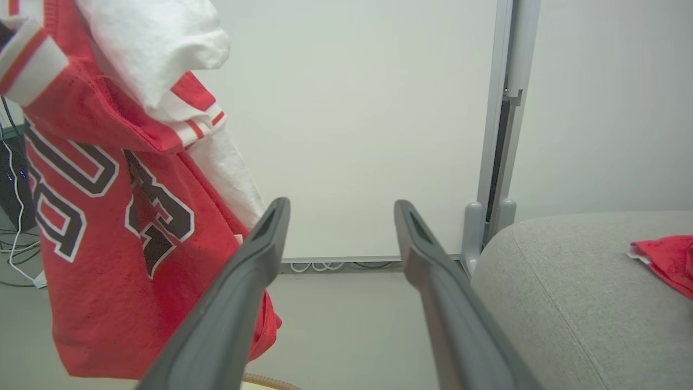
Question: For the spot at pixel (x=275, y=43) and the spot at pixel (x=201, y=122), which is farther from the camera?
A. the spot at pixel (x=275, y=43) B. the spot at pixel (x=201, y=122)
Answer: A

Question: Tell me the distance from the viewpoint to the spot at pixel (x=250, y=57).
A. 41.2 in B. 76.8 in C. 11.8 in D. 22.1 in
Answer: D

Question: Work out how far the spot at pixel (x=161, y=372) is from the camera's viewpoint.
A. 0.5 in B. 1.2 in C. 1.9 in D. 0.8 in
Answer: C

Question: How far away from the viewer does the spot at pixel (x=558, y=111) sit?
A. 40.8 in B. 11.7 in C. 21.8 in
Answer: C

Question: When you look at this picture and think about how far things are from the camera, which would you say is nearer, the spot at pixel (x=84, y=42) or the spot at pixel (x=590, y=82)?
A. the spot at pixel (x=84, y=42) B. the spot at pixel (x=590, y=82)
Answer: A

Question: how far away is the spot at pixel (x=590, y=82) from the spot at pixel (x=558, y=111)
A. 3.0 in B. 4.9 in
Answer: A

